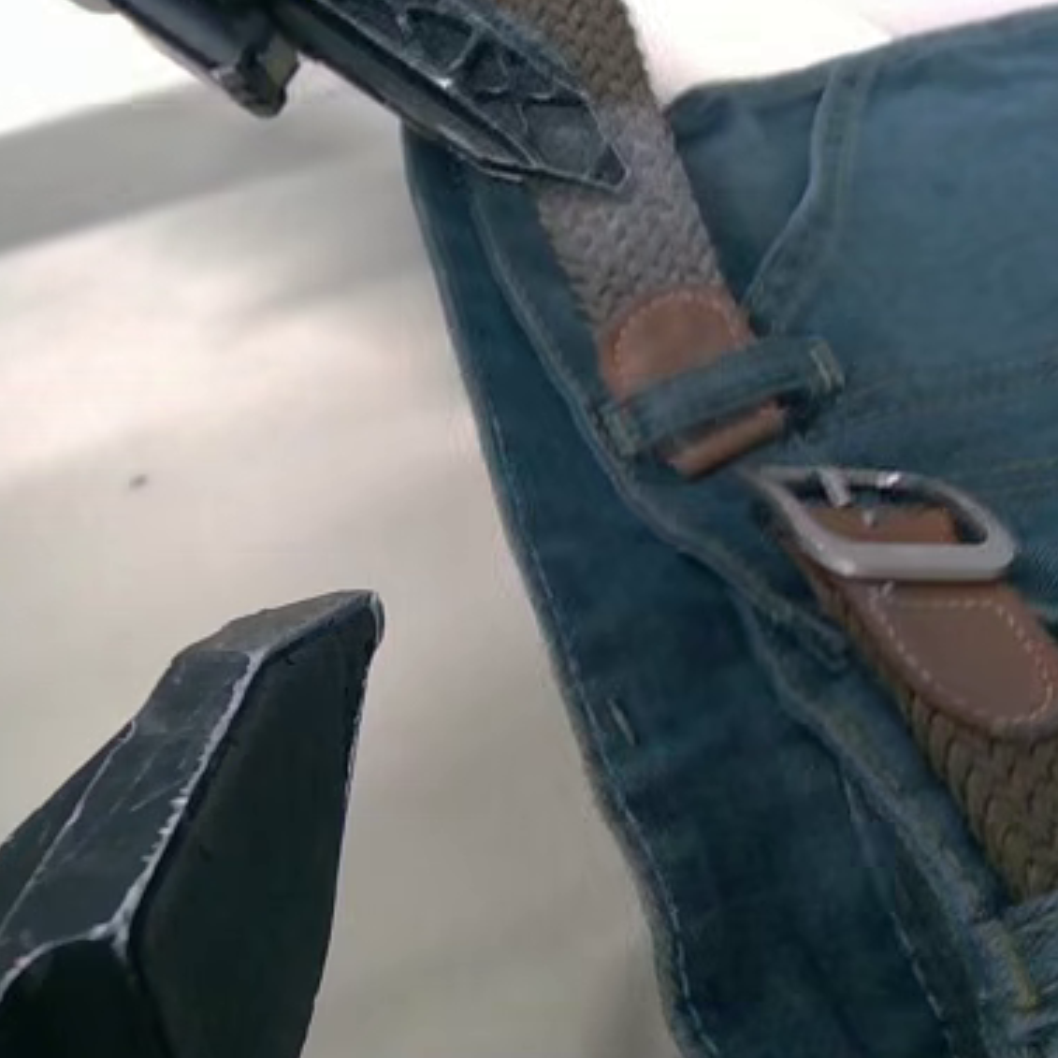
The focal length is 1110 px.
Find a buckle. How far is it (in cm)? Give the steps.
Pixel: (787, 486)
Edges: (782, 520), (1006, 530)
Apparent span = sqrt((1006 - 782)^2 + (530 - 520)^2) = 224 px
Real span: about 4.0 cm
Depth = focal length * real span / apparent span = 1110 * 4.0 / 224 = 19.8 cm
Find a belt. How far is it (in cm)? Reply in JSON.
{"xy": [905, 557], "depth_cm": 19.0}
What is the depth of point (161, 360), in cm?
26.9
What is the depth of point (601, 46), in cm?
24.4
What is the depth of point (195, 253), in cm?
29.8
